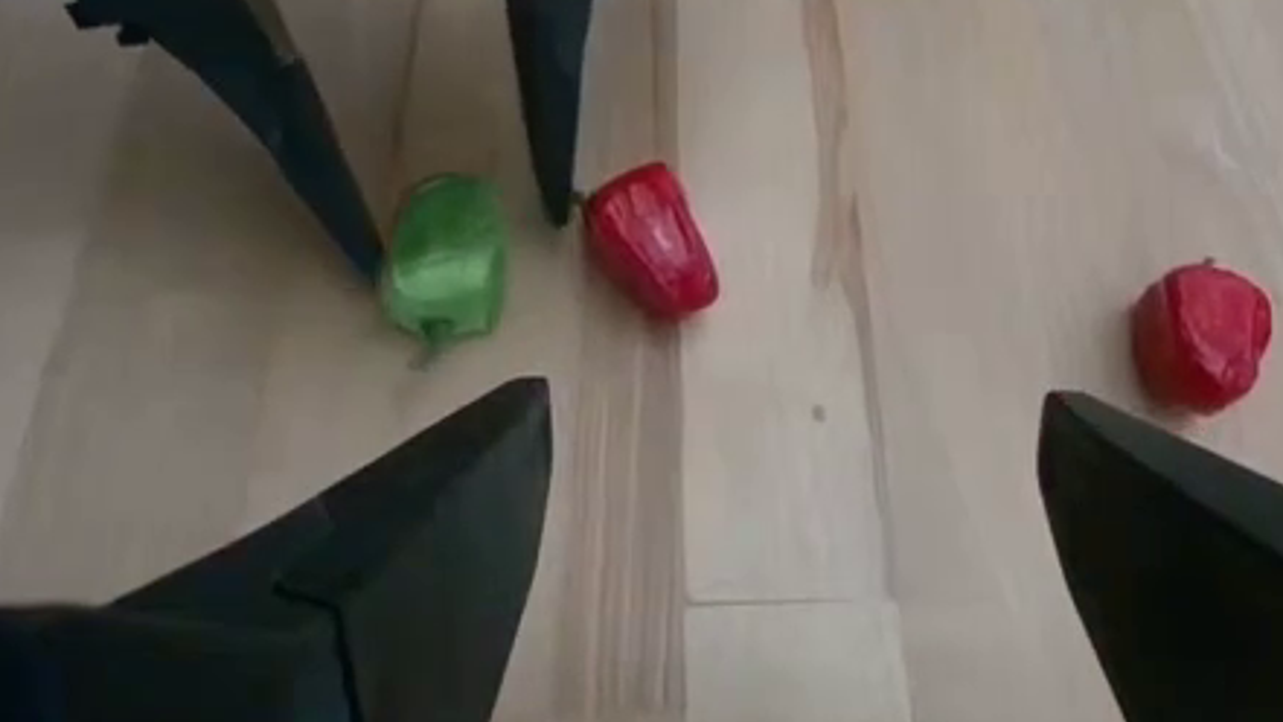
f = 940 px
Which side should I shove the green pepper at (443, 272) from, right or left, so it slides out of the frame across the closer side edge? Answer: Right.
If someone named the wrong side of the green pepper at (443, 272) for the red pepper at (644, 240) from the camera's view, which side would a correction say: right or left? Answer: Right.
